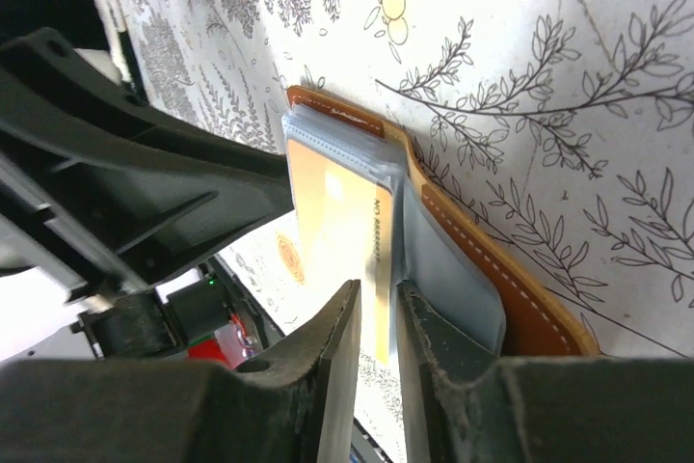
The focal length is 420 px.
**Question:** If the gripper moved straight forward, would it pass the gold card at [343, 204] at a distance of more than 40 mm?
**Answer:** no

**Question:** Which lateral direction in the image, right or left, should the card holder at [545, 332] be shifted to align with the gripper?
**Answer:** left

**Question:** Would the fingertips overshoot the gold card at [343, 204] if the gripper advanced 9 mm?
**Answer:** no

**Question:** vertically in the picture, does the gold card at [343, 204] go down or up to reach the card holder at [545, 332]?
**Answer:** down

